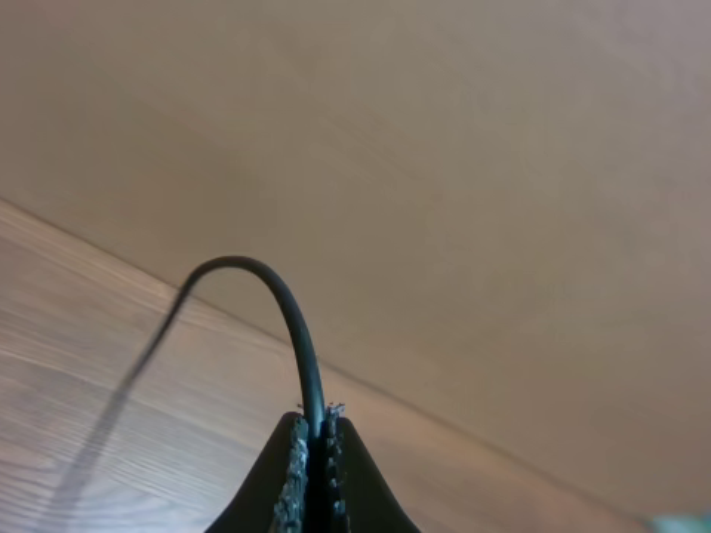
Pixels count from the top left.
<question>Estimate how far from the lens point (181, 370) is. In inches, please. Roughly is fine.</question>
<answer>roughly 24 inches</answer>
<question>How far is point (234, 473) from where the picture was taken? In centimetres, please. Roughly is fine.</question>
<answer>roughly 58 centimetres</answer>
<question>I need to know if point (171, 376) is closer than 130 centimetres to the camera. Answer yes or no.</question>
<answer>yes</answer>
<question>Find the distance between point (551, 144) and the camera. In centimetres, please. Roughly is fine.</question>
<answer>roughly 44 centimetres</answer>
